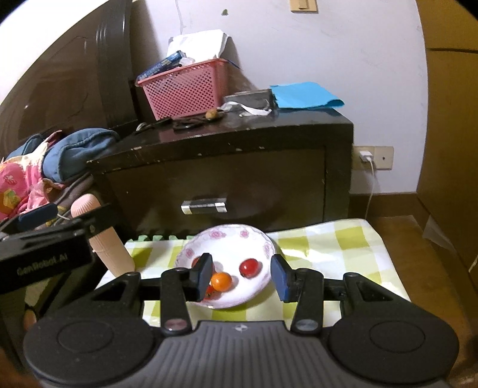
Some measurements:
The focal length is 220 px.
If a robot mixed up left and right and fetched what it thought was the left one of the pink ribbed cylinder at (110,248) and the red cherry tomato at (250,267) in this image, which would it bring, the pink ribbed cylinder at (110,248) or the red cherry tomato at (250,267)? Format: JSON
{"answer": "the red cherry tomato"}

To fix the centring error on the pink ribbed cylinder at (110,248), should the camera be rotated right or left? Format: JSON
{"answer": "left"}

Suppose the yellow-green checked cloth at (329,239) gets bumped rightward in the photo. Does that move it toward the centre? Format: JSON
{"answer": "no"}

